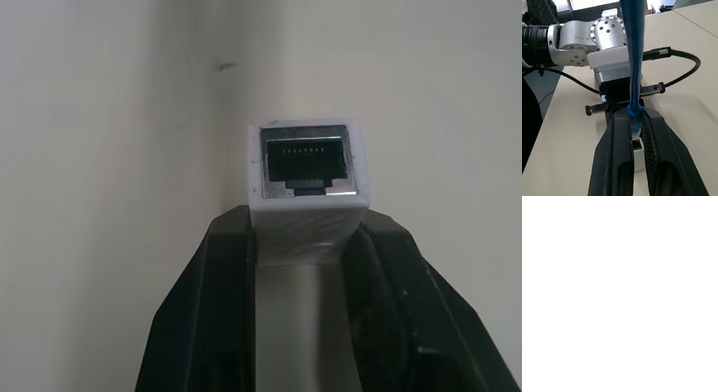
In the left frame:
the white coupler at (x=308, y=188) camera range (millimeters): 78
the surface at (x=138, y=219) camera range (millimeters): 109
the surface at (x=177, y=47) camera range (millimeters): 136
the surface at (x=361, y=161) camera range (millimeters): 79
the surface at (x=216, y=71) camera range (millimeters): 132
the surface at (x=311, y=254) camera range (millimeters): 94
